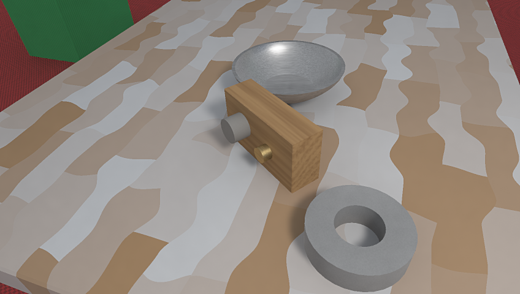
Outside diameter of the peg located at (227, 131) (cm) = 2.2 cm
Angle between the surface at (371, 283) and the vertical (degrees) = 0°
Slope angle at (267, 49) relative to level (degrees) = 58°
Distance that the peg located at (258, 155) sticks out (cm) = 0.8 cm
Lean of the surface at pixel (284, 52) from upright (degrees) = 42°
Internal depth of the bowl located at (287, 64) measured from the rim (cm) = 2.7 cm
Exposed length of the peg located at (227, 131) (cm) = 1.5 cm
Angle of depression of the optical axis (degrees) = 41°
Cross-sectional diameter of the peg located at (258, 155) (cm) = 1.3 cm
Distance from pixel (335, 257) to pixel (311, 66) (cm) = 24.2 cm
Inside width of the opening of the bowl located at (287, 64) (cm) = 10.8 cm
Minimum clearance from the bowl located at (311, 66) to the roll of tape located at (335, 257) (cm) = 10.3 cm
